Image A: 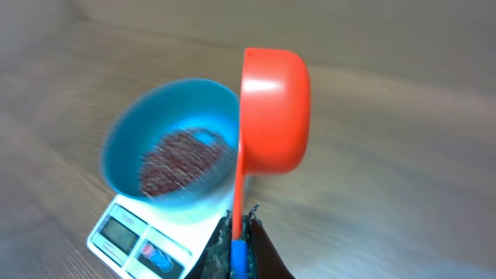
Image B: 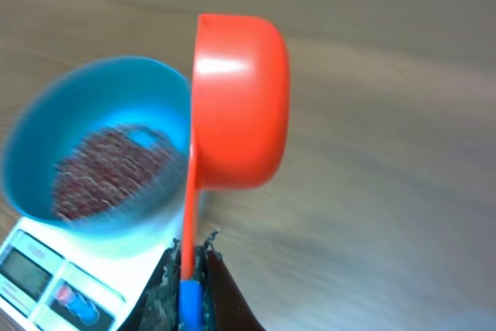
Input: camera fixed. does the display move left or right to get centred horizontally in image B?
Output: right
